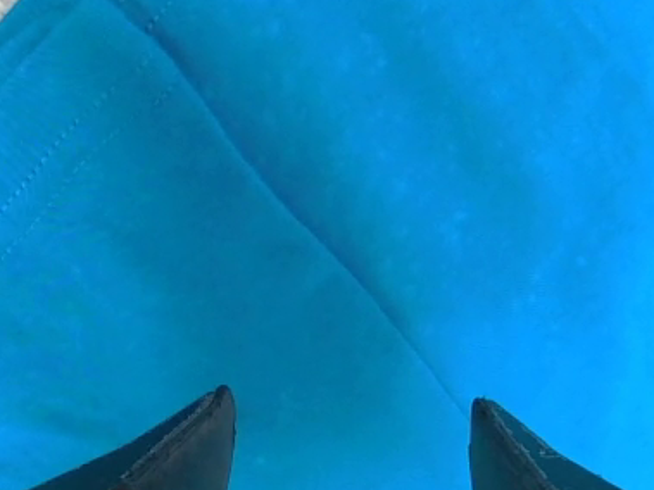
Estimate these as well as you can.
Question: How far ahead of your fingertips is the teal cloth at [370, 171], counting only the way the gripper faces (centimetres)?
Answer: 6.3 centimeters

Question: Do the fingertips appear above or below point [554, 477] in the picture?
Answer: Above

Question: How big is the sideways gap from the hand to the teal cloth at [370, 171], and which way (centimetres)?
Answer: Right: 0.3 centimeters

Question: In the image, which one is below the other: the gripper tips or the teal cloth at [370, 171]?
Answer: The gripper tips

